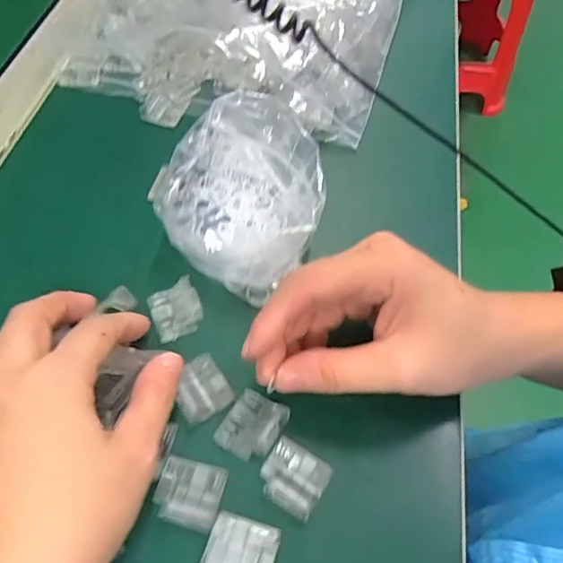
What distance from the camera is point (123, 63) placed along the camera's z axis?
390 millimetres

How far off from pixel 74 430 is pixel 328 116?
0.27 meters

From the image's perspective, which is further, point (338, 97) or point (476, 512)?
point (338, 97)

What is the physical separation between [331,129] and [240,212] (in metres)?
0.11

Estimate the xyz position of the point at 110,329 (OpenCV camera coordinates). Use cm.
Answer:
(-7.6, 2.1, 23.3)

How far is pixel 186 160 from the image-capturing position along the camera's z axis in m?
0.29

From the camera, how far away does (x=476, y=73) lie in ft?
4.95

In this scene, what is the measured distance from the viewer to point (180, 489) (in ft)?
0.75

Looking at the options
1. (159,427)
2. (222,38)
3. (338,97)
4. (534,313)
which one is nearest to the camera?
(159,427)

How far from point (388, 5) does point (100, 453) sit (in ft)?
1.30

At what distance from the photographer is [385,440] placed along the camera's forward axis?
0.840ft

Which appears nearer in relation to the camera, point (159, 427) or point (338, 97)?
point (159, 427)

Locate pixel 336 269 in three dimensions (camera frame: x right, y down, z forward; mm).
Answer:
(23, -5, 214)

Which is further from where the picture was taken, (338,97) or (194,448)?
(338,97)

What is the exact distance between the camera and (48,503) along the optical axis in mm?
172

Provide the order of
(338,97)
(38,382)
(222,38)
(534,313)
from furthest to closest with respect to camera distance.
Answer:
(338,97) > (222,38) > (534,313) > (38,382)

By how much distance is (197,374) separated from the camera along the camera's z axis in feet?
0.86

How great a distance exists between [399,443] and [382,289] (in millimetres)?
88

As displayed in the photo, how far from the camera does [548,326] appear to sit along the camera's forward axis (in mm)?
240

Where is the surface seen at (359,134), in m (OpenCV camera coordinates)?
(0.054, -0.104, 0.366)

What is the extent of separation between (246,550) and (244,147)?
22.2 centimetres

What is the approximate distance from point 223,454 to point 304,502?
1.69 inches

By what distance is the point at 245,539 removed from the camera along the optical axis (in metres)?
0.22
